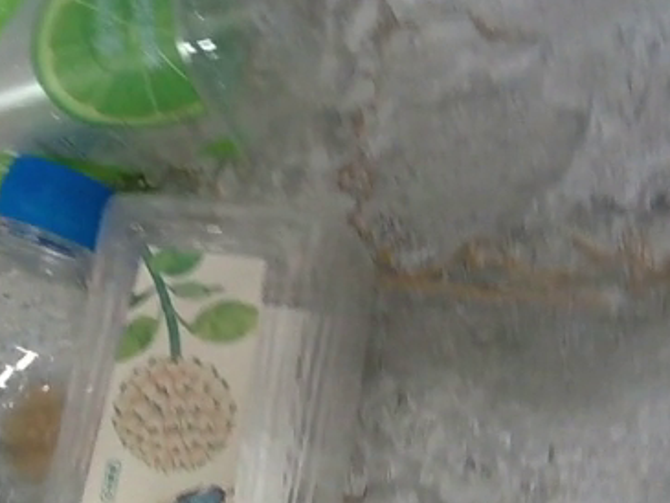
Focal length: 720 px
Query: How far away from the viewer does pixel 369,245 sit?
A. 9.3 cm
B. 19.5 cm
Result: B
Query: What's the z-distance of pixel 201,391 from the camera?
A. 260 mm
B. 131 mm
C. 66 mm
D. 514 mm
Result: B
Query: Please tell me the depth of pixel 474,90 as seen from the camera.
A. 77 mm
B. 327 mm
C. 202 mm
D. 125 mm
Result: C
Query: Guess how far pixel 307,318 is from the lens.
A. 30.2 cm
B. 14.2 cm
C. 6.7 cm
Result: B
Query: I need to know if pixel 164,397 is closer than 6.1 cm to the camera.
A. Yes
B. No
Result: B
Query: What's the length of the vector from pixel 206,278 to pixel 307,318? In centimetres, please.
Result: 2.1 cm
